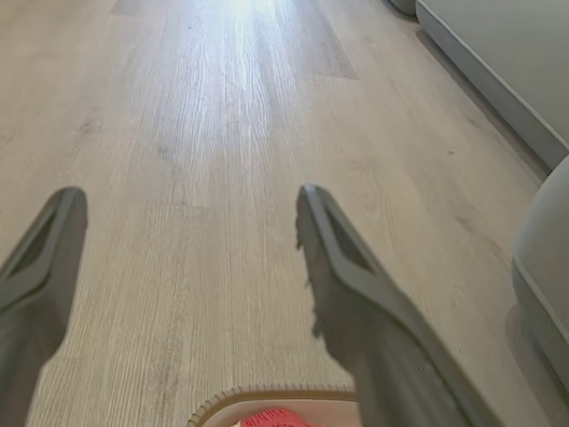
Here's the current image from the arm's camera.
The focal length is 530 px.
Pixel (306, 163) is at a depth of 1.067 m.
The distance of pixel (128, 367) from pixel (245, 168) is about 0.472 m.
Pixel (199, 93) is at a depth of 1.237 m.
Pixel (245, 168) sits 1.019 m from the camera.
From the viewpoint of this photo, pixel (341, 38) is 1.669 m away.
